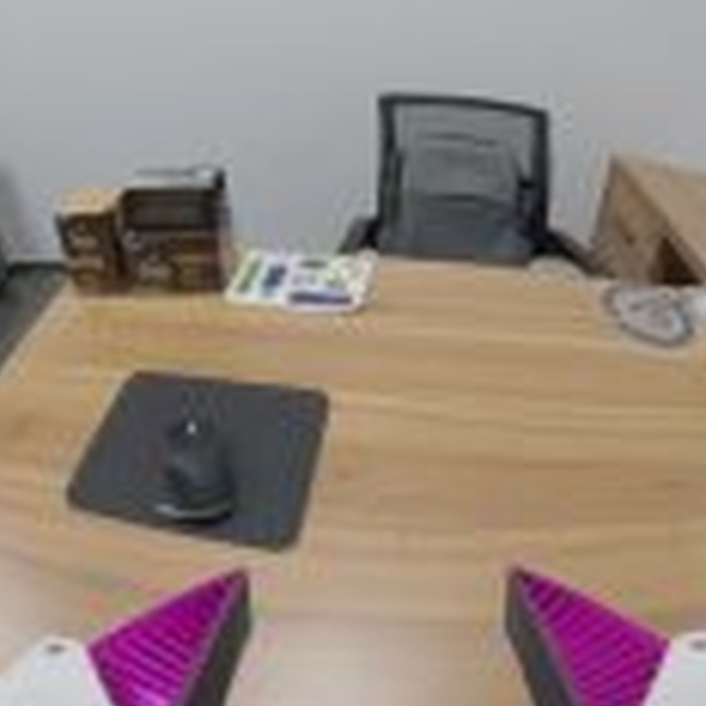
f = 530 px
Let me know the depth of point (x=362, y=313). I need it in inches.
Estimated at 28.8 in.
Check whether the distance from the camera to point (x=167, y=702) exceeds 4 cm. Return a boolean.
True
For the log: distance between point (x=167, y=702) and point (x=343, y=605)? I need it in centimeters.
36.2 cm
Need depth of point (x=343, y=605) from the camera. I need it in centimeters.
That's 41.6 cm.
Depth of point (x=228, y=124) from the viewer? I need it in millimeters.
1774 mm from the camera.
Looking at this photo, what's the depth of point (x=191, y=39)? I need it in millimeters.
Roughly 1569 mm from the viewpoint.
